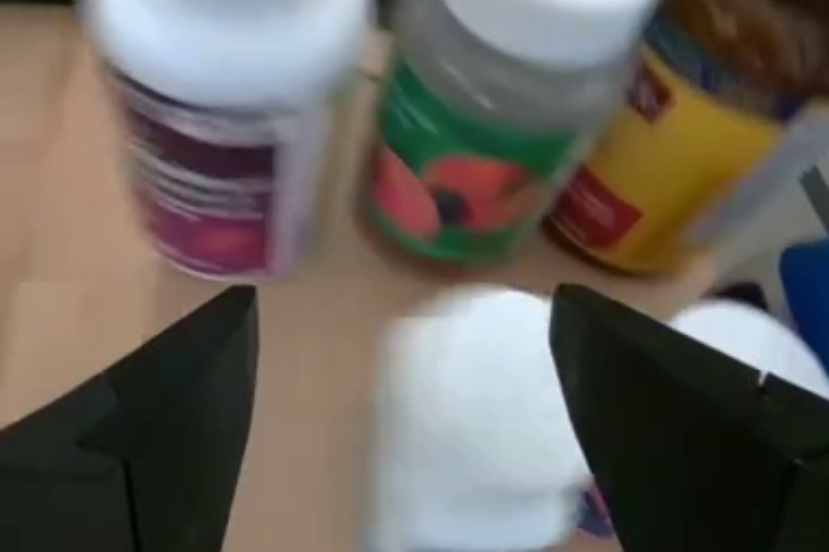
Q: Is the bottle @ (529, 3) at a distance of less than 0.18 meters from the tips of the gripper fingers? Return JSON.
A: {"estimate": true}
